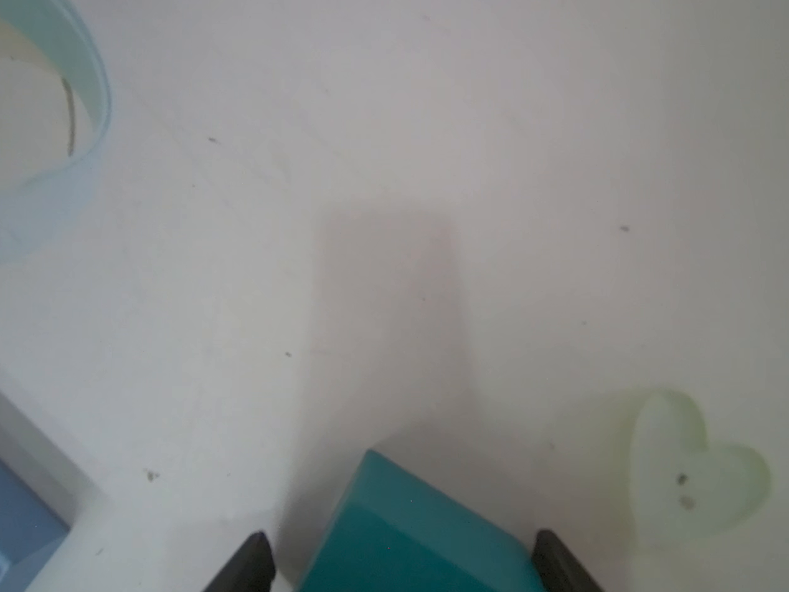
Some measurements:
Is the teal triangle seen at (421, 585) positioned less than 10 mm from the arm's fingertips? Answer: no
